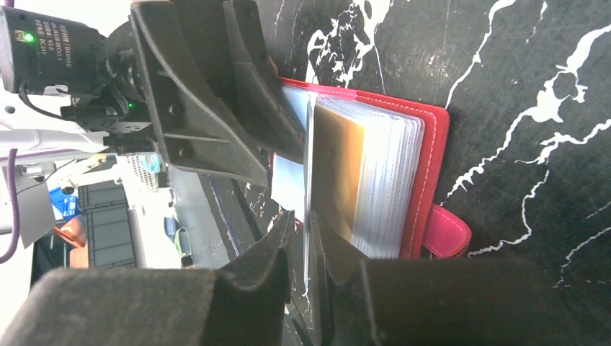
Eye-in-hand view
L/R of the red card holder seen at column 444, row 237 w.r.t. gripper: right
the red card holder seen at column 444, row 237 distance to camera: 13 centimetres
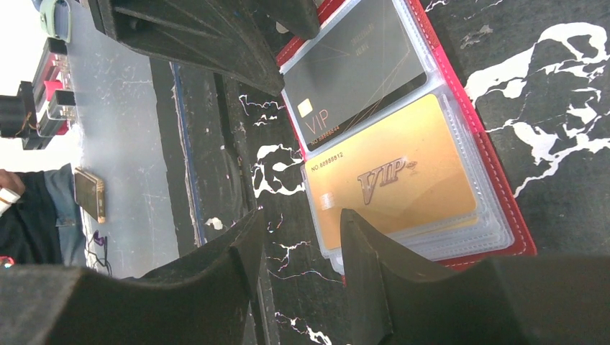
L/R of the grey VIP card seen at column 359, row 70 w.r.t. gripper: right
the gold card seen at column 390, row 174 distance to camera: 15 centimetres
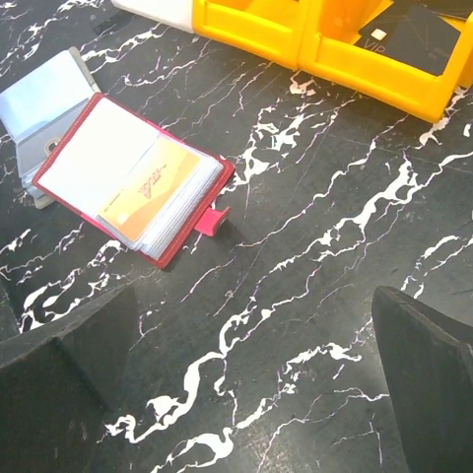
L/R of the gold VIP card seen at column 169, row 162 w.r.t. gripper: left
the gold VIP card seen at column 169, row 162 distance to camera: 35 centimetres
